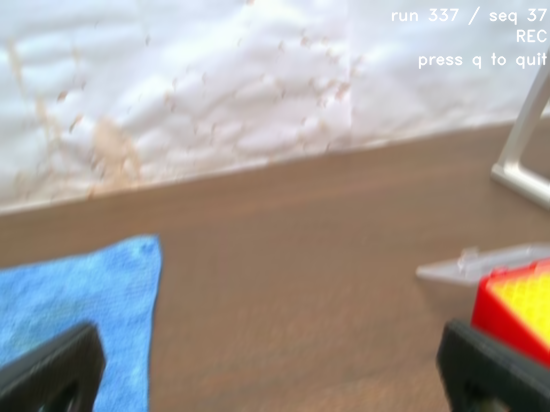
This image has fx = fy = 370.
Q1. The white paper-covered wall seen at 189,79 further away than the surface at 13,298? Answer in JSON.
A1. {"answer": true}

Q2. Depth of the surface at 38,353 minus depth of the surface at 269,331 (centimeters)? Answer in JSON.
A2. {"answer_cm": -24.2}

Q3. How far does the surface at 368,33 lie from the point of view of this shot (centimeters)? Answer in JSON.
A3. {"answer_cm": 58.6}

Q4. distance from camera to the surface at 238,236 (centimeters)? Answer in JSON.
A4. {"answer_cm": 45.1}

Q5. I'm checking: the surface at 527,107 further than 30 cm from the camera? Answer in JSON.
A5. {"answer": true}

